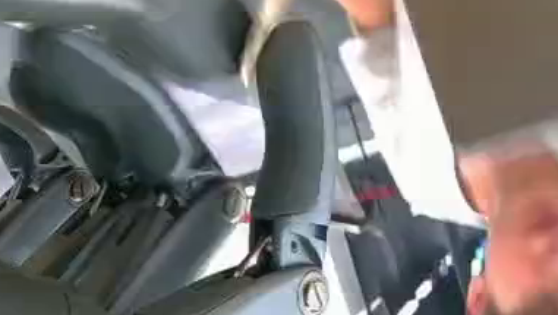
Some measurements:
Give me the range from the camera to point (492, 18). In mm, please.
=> 286
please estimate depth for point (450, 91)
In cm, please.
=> 28.2
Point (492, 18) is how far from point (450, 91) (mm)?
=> 39
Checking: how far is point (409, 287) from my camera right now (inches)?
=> 214.0
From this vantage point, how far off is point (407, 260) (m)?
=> 5.476
